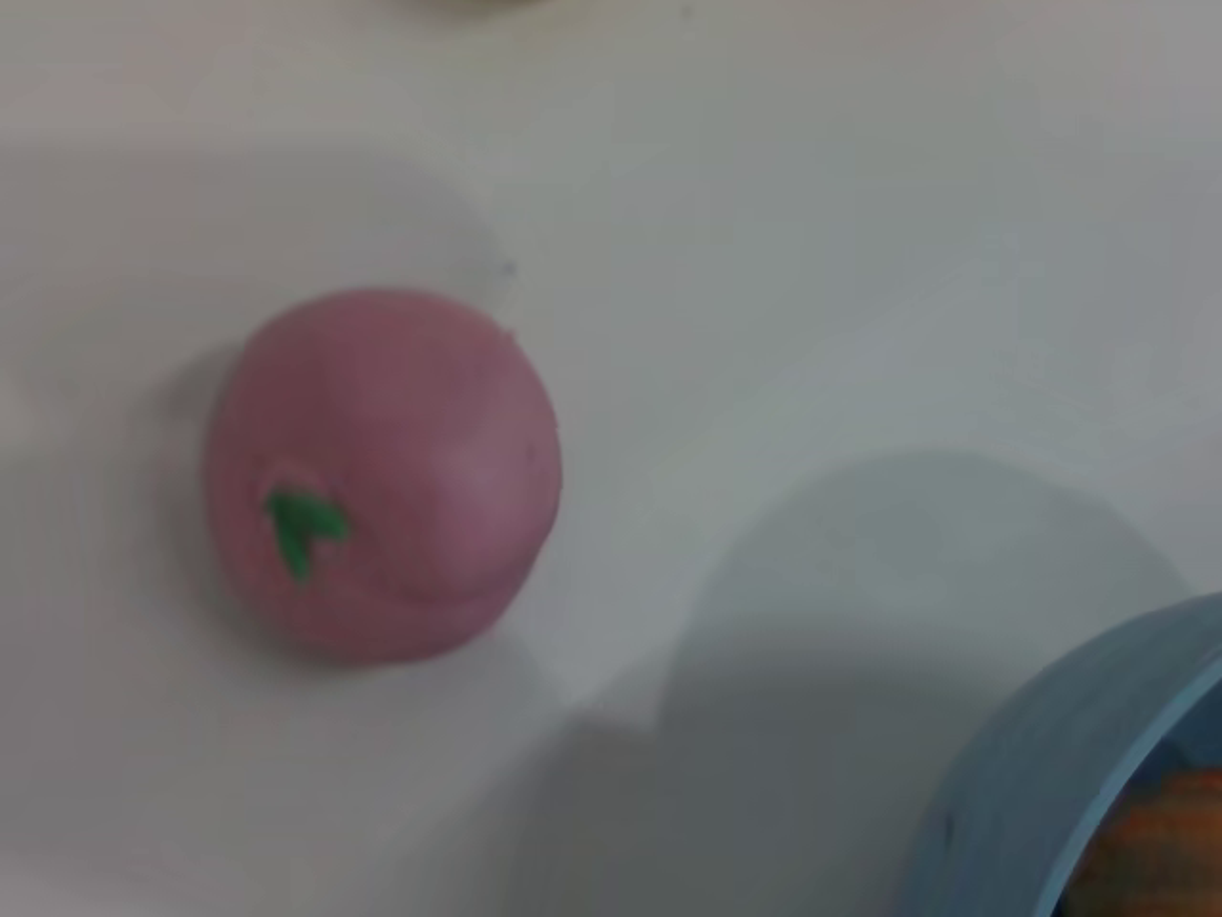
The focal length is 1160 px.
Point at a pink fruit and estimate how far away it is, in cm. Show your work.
Position in the image: (384, 469)
Opposite edges: (363, 291), (401, 662)
Apparent size = sqrt((401 - 363)^2 + (662 - 291)^2) = 373 px
Physical size: about 6.2 cm
Distance = focal length * physical size / apparent size = 1160 * 6.2 / 373 = 19.3 cm
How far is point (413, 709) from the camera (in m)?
0.22
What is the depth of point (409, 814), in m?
0.21
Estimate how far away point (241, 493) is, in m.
0.19
